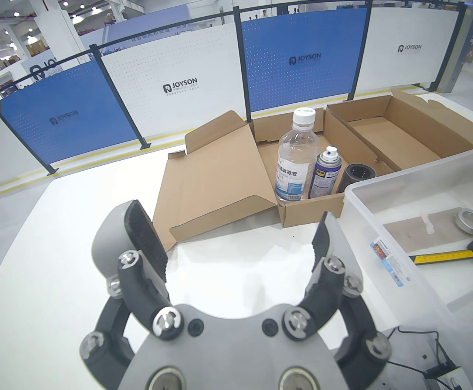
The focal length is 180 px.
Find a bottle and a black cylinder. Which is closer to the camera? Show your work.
Bottle: pixel (298, 145), depth ≈ 26.9 cm
Black cylinder: pixel (355, 172), depth ≈ 32.1 cm
Depths: 26.9 < 32.1
Closer to the camera: bottle
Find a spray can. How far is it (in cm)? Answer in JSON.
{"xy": [329, 161], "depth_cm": 29.4}
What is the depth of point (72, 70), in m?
1.725
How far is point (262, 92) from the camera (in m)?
2.200
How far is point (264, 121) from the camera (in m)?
0.494
